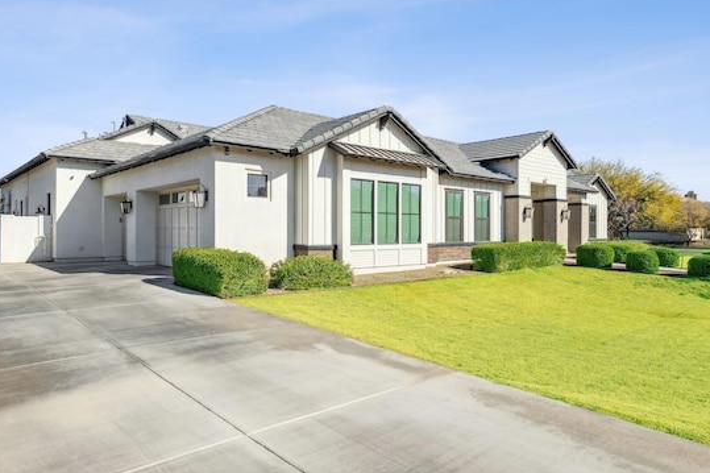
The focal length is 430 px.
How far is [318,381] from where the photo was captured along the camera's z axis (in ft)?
16.9

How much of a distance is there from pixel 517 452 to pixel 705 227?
216ft

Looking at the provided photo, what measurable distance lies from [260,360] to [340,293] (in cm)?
600

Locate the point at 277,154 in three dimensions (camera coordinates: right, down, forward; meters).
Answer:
(-2.45, -2.57, 13.50)

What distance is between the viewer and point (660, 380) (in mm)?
6520

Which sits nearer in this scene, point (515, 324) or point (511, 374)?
point (511, 374)

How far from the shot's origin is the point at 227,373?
532 cm

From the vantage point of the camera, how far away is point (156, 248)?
17.7 meters

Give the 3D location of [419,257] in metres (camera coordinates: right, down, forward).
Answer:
(2.42, 0.79, 16.24)

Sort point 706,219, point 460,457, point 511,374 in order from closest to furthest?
point 460,457, point 511,374, point 706,219

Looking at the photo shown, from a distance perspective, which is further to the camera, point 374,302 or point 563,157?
point 563,157

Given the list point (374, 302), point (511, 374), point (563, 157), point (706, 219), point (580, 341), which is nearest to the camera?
point (511, 374)

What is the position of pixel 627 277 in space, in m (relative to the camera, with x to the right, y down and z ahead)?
(11.01, 1.65, 17.54)

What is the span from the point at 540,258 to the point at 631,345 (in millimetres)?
10816

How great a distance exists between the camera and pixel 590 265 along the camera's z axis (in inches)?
780

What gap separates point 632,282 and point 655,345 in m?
9.18

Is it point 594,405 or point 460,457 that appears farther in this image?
point 594,405

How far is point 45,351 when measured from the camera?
6.05m

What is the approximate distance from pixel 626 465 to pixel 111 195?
67.8 ft

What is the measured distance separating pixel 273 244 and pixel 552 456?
11.0 m

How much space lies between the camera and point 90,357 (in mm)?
5798

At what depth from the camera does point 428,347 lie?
7510mm

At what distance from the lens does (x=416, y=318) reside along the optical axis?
1021cm
